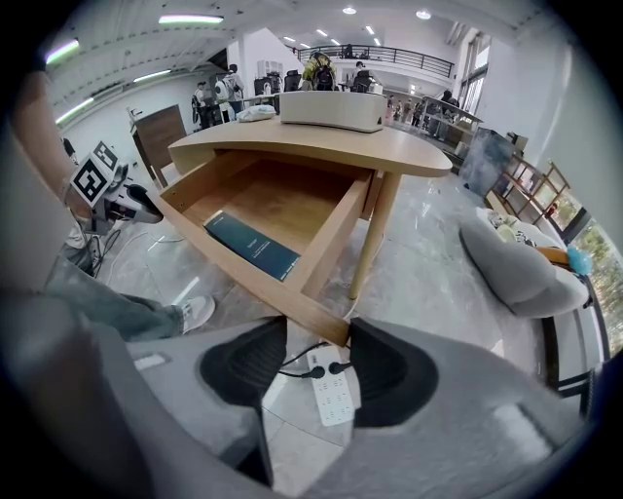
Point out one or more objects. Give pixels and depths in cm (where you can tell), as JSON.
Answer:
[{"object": "power strip", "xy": [331, 385]}, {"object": "dark book", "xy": [251, 247], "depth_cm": 15.3}]

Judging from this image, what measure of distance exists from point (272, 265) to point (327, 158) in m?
0.152

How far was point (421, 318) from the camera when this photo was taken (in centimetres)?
44.9

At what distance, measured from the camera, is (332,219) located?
13.2 centimetres

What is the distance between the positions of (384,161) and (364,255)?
246mm

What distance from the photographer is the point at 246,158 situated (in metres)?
0.348

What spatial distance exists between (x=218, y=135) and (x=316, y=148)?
33.2cm

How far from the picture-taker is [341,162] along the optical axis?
0.575ft

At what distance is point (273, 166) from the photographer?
13.92 inches

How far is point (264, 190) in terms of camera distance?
24.0 cm

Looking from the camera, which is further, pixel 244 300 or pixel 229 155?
pixel 244 300

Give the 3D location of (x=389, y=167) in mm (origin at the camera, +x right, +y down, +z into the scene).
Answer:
(94, -100, 162)

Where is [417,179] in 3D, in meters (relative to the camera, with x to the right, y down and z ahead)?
(1.000, -0.655, 1.213)

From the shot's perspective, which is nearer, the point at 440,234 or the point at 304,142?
the point at 304,142

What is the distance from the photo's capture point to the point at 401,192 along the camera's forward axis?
101.7 centimetres

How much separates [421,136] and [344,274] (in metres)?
3.300

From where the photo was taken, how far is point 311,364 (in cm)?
34.9

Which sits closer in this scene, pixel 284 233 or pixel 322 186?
pixel 284 233
